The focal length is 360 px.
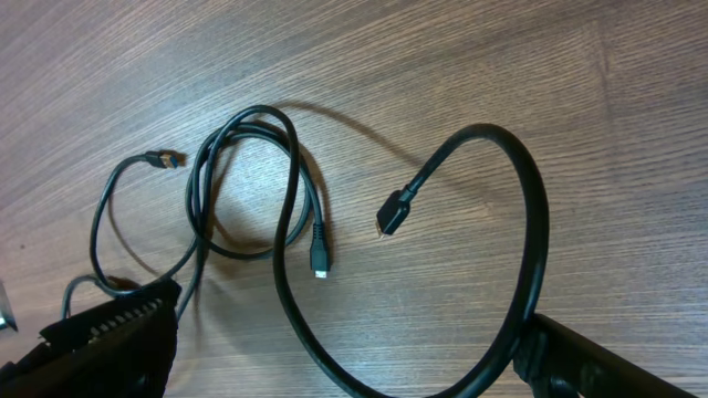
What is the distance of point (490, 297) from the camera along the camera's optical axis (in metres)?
0.25

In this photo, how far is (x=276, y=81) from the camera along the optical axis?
27.1cm

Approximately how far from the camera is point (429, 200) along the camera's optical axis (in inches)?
9.82

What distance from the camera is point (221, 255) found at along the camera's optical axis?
324mm

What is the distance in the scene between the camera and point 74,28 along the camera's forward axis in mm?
330

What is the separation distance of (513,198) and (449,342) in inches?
4.60

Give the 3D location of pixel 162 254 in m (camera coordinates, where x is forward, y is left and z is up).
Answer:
(0.350, 0.185, -0.056)

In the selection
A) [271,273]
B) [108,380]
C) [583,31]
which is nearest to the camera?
[108,380]

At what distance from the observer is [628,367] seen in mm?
64

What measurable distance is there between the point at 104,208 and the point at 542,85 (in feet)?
1.33

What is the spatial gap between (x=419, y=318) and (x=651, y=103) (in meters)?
0.20

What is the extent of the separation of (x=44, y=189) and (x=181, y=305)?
212mm

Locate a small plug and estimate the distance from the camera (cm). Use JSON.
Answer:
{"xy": [319, 265], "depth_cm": 28.5}

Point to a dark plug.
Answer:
(394,212)

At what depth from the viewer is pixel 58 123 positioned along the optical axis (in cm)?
36.4

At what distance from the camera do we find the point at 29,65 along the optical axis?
1.185 ft

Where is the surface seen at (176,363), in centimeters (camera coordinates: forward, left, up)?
(37.6, 18.4, -17.4)

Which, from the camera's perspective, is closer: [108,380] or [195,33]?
[108,380]
